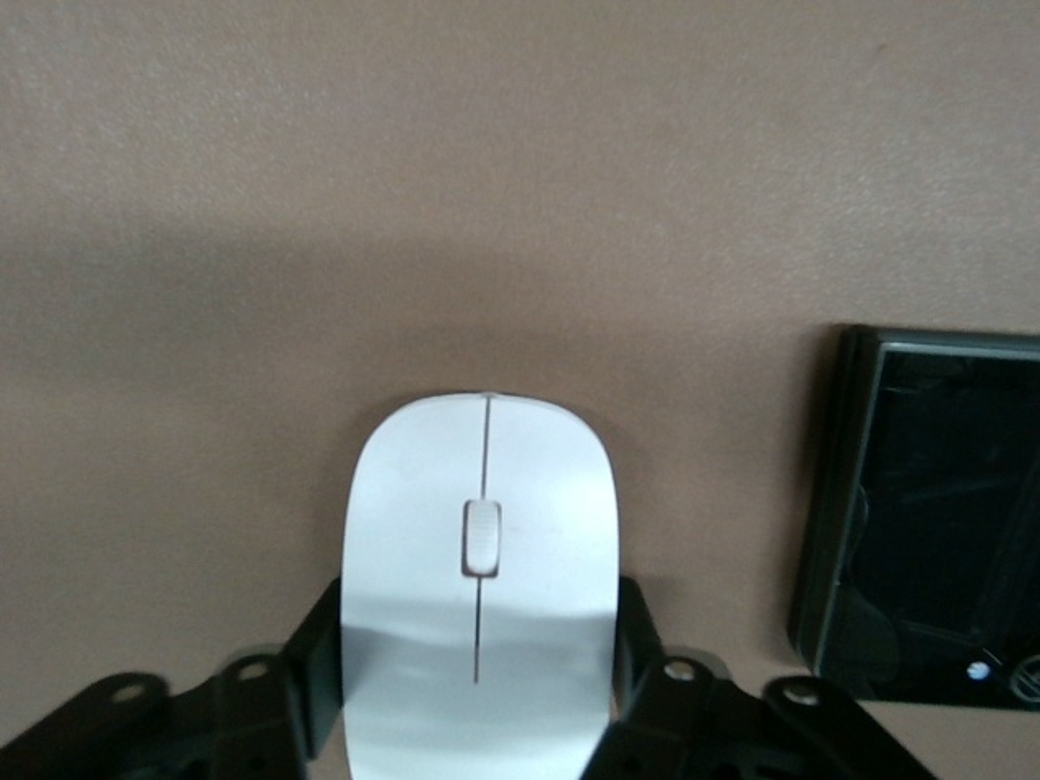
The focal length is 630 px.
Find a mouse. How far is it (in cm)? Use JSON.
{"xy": [478, 592], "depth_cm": 12.8}
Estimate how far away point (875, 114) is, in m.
0.123
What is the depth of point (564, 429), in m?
0.129
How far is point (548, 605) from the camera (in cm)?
12.8
